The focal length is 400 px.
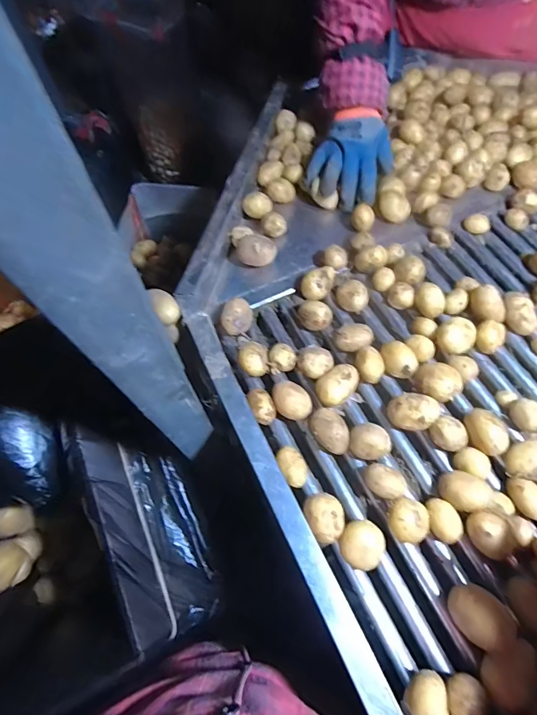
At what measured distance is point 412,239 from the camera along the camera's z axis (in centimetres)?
62.6

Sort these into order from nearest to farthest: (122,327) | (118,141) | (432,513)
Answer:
(122,327)
(432,513)
(118,141)

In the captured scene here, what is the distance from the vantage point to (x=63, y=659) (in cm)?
41.7

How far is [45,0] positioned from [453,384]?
253.9 cm

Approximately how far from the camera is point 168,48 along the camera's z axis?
145.3cm

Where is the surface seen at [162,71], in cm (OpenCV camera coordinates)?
(-39.6, -107.4, 150.8)

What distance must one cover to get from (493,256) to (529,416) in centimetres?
27.4

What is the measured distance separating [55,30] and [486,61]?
2155mm

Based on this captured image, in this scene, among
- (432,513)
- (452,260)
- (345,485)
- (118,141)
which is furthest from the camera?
(118,141)

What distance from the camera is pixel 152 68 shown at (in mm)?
1474

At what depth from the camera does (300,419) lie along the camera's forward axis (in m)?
0.490

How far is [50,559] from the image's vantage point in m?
0.608

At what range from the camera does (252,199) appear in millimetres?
624

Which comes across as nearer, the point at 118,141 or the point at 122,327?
the point at 122,327

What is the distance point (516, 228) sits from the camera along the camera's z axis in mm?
626

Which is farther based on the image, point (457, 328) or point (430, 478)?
point (457, 328)

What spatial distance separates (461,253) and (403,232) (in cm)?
9.4

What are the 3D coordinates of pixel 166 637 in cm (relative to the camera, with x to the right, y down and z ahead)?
(-10.7, 29.4, 42.3)

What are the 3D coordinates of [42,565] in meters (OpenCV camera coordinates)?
(-0.340, 0.313, 0.605)

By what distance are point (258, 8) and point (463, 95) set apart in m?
1.309

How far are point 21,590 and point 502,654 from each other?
610 millimetres

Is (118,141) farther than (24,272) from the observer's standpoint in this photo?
Yes

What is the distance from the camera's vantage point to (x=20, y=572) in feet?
1.534
